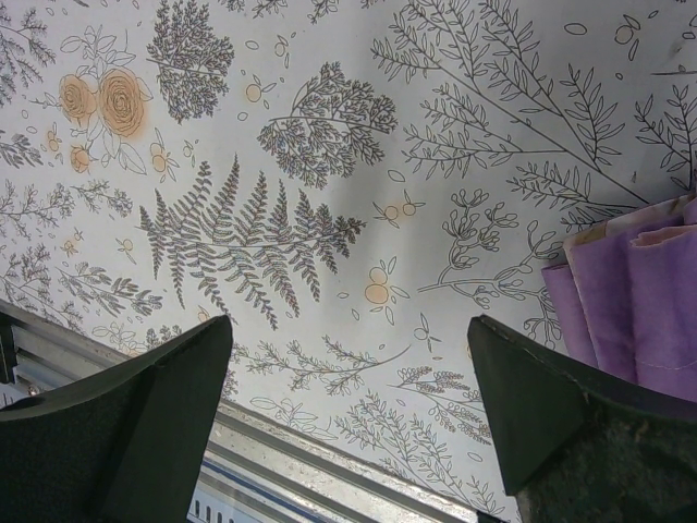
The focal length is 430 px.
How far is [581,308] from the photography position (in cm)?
17.5

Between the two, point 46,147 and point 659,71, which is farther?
point 46,147

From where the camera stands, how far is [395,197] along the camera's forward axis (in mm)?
204

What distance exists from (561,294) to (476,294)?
0.123ft

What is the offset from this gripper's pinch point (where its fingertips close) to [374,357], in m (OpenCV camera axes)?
(0.013, 0.031, 0.083)

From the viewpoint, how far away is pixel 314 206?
0.730 feet

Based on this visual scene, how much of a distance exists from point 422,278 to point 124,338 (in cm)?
23.5

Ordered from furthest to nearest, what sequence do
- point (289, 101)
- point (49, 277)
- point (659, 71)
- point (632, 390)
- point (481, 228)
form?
point (49, 277)
point (289, 101)
point (481, 228)
point (659, 71)
point (632, 390)

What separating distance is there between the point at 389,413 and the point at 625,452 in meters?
0.184

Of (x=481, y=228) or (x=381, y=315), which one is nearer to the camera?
(x=481, y=228)

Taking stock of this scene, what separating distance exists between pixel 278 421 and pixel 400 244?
0.483 ft

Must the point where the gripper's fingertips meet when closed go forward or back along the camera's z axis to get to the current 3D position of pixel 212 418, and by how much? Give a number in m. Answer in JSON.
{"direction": "back", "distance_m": 0.019}

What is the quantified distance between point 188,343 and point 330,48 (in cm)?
15.2

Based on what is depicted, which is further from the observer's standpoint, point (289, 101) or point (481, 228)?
point (289, 101)

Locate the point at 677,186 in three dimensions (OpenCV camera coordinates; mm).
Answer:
(123, -30, 159)

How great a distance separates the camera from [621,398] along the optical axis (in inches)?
2.93

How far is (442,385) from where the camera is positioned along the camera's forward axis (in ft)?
0.724

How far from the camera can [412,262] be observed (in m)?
0.209

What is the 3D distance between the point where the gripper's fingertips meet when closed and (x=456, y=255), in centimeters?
7.4

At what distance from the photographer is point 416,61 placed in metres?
0.184

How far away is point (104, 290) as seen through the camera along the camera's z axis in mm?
311

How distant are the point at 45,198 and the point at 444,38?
11.82 inches

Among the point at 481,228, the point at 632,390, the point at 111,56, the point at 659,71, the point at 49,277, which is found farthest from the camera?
the point at 49,277

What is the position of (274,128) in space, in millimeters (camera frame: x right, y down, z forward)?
(-40, -71, 220)

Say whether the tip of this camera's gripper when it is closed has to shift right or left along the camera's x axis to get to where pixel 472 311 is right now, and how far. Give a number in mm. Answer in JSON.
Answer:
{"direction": "right", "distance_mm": 58}

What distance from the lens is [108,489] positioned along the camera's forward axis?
7.5 centimetres

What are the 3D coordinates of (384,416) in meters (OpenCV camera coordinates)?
(0.018, 0.085, 0.241)
